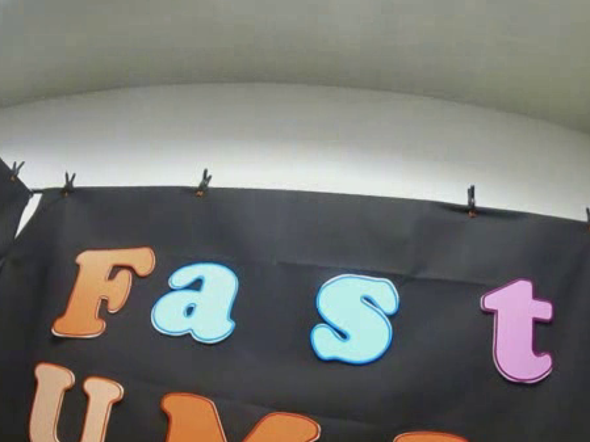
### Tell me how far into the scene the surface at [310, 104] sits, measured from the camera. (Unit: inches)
89.5 in

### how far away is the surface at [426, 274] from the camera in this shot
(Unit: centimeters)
92.4 cm

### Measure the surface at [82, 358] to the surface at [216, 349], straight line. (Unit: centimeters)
35.3 cm

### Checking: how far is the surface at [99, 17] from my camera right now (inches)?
77.1 in

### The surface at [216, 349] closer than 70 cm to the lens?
no

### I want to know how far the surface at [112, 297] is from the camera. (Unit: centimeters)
97.1 cm

